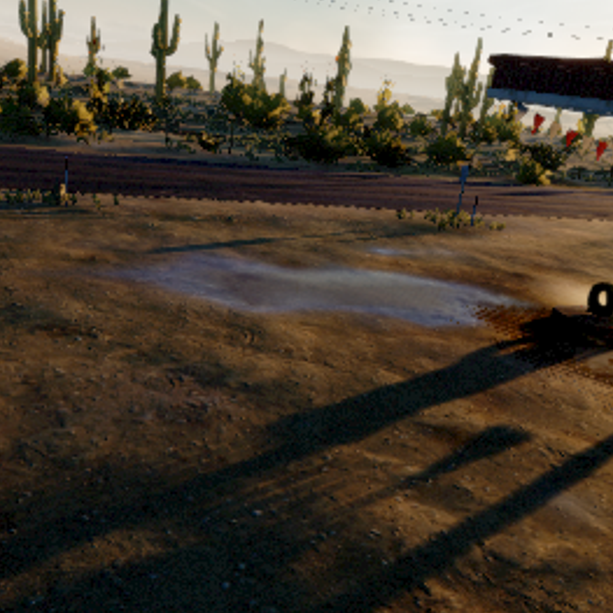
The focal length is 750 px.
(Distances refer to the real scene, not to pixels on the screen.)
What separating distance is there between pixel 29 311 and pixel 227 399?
422 cm

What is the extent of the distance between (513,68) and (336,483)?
33.5ft

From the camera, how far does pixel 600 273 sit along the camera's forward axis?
2021 cm

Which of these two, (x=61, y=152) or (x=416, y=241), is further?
(x=61, y=152)

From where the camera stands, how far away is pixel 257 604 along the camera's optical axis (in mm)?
5740

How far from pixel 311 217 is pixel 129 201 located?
5074 mm

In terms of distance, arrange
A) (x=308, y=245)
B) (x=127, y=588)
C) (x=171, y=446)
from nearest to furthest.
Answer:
(x=127, y=588) < (x=171, y=446) < (x=308, y=245)

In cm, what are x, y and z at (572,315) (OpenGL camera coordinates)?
(535, -24, -1499)

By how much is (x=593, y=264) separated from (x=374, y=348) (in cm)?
1166

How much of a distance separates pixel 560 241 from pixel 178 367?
16.8m

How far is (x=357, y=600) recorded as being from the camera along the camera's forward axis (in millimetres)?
5922

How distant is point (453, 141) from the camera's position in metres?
40.1

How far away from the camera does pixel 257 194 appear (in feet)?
79.4

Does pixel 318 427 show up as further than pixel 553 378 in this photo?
No

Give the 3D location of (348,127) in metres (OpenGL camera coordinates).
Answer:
(3.04, 12.58, -55.07)

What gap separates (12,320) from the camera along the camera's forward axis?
11.3 m

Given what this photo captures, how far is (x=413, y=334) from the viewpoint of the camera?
1302 centimetres

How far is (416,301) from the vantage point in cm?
1514

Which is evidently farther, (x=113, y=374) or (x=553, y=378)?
(x=553, y=378)

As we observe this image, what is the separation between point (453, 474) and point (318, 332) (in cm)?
473

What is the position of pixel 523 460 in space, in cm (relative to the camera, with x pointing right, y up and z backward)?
(260, -186, -874)

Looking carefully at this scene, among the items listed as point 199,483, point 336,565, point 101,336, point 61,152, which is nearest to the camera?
point 336,565

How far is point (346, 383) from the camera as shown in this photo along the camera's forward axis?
34.0 feet
